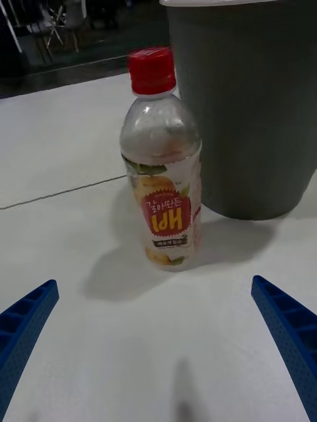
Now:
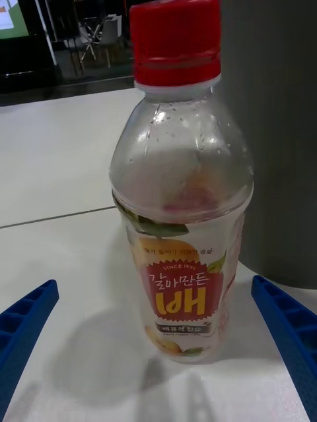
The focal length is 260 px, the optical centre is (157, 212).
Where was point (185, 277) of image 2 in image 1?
[168, 201]
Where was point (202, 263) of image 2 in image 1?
[177, 190]
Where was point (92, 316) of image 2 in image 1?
[106, 253]
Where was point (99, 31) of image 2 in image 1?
[62, 13]
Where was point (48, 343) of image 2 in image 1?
[78, 272]
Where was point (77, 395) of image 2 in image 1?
[105, 297]
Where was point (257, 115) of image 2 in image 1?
[205, 101]
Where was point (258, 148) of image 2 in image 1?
[208, 123]
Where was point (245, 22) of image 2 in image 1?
[191, 47]
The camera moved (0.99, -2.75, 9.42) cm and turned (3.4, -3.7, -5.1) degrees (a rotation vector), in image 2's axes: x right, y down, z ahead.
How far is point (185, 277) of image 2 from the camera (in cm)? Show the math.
In image 1: (168, 201)
Lens distortion: small
With the camera's turn undone = (168, 201) rotated by (-3.4, 3.7, 5.1) degrees = (185, 218)
Shift in y = 218 - 277 = -59 px
Pixels from centre = 218 - 212 = 6 px
Depth = (focal length * move down - pixels from centre * move ahead) / shift = (260 * (-2.75) - 6 * 9.42) / (-59) = (-715 - 56.52) / (-59) = -771.52 / (-59) = 13.1 cm
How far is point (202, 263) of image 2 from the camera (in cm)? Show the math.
In image 1: (177, 190)
Lens distortion: small
With the camera's turn undone = (177, 190) rotated by (-3.4, 3.7, 5.1) degrees = (195, 208)
Shift in y = 208 - 263 = -55 px
Pixels from centre = 208 - 212 = -4 px
Depth = (focal length * move down - pixels from centre * move ahead) / shift = (260 * (-2.75) - (-4) * 9.42) / (-55) = (-715 - (-37.68)) / (-55) = -677.32 / (-55) = 12.3 cm
